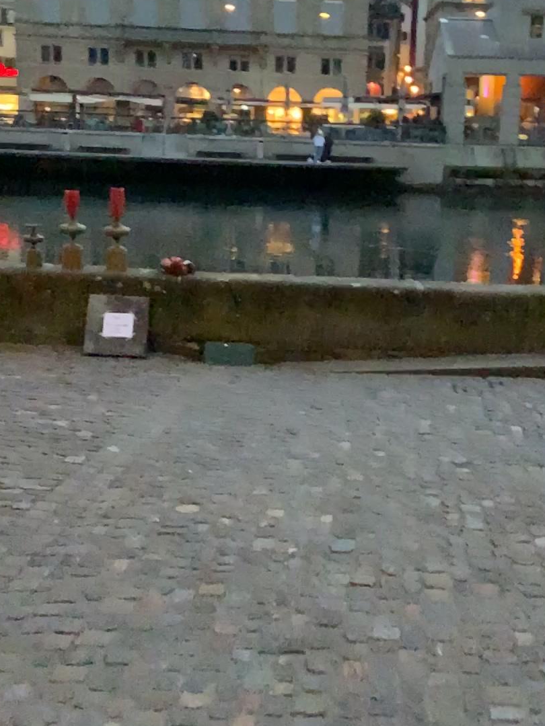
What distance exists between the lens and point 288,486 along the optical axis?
15.3 feet

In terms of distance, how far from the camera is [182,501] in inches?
175

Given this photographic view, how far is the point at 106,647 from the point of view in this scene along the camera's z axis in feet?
10.1

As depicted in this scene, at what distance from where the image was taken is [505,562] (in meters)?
3.75

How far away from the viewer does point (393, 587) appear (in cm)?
352

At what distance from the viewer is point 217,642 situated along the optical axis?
3.10 meters

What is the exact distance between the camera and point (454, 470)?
4.86 m

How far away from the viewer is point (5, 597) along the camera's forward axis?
345cm
